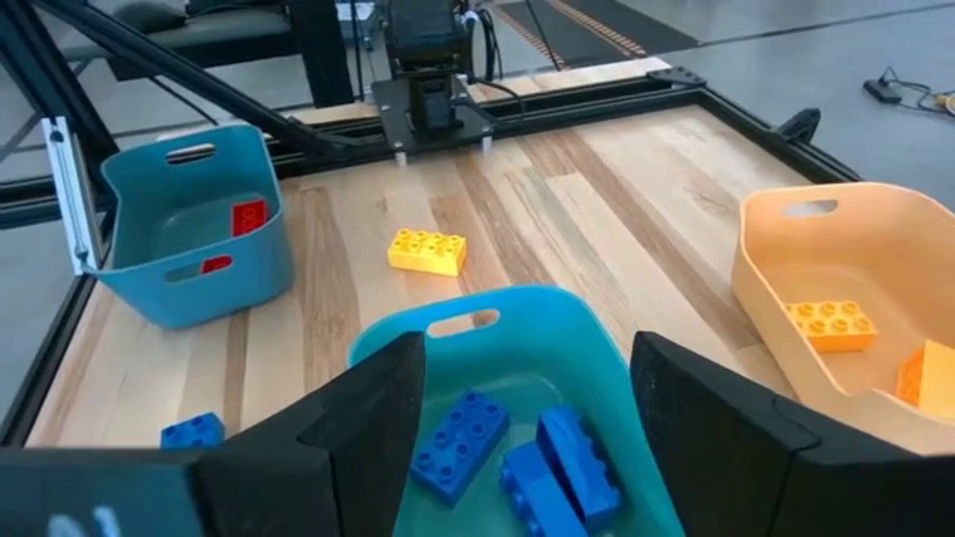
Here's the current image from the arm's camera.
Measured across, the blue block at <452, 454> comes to 3.4 centimetres.
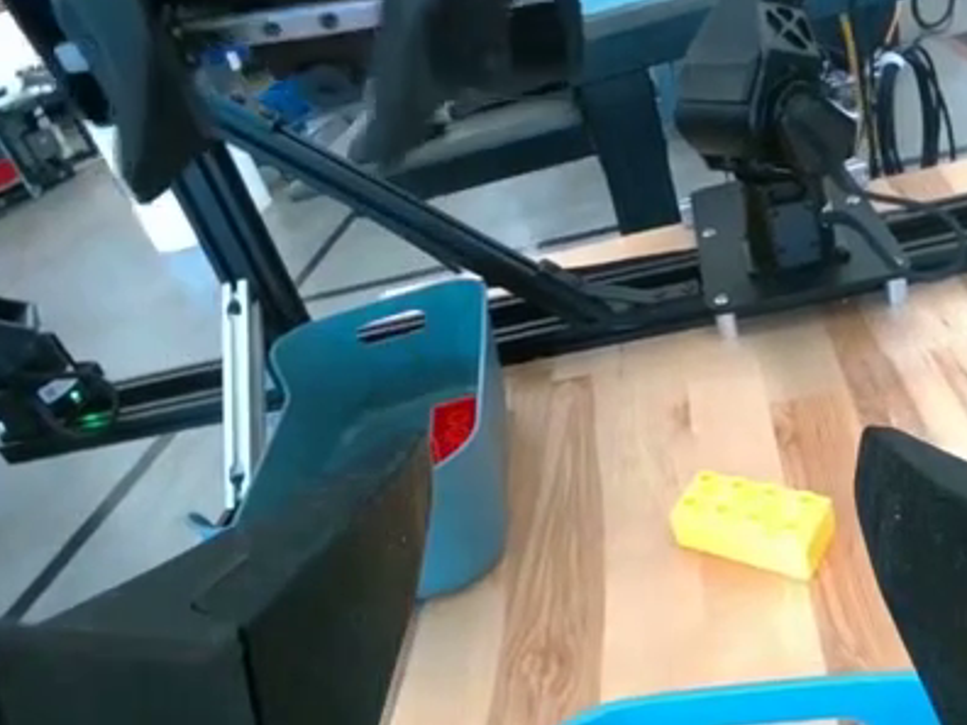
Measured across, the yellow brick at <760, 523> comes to 3.4 centimetres.
